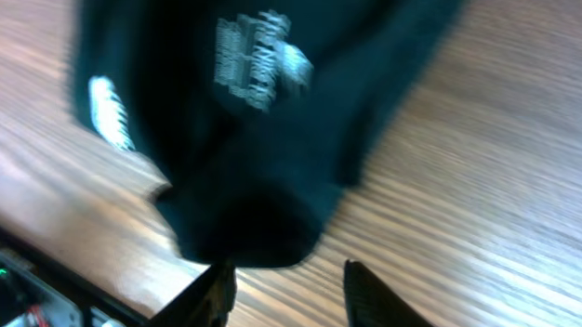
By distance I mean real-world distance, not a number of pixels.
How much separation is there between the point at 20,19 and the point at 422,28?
0.27 meters

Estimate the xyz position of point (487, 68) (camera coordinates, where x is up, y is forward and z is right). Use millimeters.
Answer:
(39, 123, 81)

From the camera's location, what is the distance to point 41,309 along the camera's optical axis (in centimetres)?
29.7

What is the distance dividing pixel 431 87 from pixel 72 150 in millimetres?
268

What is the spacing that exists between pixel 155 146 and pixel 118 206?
0.418 ft

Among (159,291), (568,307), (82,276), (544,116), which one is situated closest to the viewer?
(544,116)

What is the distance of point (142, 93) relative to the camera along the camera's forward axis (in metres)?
0.15

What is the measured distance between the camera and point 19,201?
30.5 cm

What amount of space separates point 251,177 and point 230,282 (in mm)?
61

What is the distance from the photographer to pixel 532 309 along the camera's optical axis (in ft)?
0.49

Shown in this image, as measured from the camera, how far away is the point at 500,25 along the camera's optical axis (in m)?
0.12

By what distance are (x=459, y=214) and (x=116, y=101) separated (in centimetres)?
17.7

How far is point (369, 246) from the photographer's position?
6.71 inches

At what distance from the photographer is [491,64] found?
0.12m

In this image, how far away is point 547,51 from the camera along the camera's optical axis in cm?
11.5

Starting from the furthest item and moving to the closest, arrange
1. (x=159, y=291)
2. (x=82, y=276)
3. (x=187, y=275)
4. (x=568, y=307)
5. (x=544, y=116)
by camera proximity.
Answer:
(x=82, y=276) > (x=159, y=291) > (x=187, y=275) > (x=568, y=307) > (x=544, y=116)

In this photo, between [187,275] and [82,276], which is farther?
[82,276]

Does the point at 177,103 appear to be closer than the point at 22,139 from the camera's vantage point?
Yes

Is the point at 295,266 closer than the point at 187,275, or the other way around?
the point at 295,266

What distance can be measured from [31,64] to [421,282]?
0.31m

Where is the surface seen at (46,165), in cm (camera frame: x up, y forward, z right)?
(-0.2, 26.6, -21.9)

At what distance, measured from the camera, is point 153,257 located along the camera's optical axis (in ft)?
0.82

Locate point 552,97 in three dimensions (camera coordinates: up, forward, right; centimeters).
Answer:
(2.6, 11.9, 10.3)
